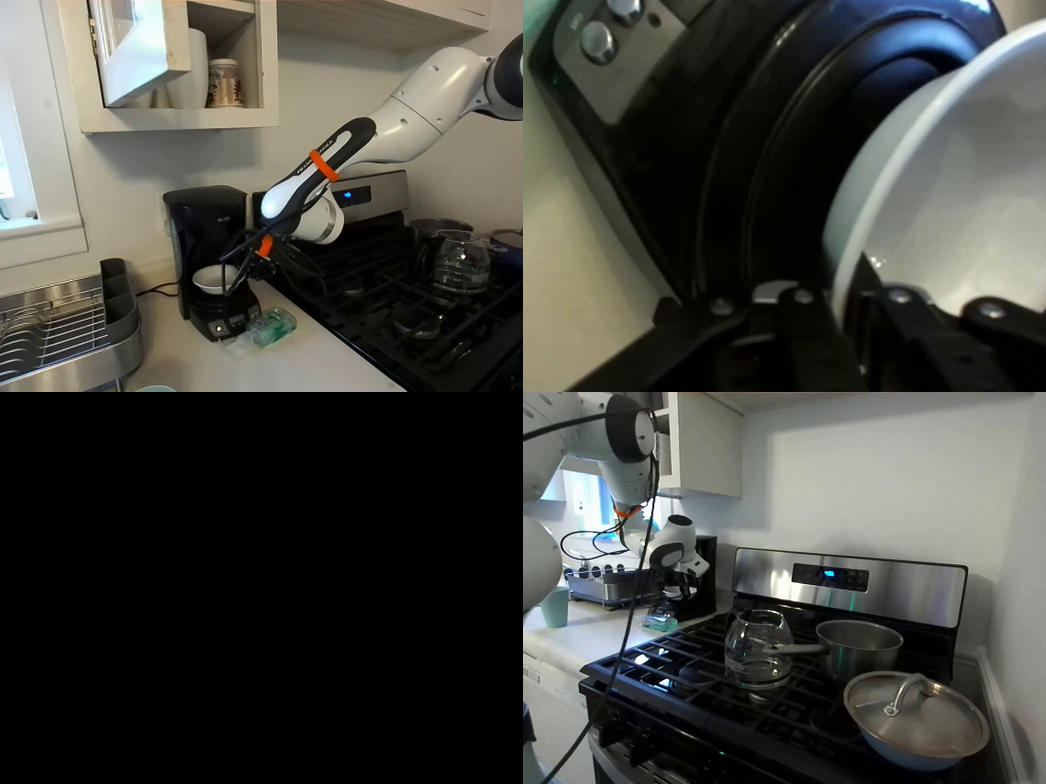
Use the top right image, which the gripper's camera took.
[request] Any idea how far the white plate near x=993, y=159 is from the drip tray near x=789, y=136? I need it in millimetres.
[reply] 88
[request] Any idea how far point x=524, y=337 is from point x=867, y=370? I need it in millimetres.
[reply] 137
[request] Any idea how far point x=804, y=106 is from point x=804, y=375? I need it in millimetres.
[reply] 93
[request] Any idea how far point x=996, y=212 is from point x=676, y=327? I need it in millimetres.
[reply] 152
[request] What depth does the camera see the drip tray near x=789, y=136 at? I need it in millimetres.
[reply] 168
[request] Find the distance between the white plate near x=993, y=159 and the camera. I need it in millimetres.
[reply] 213
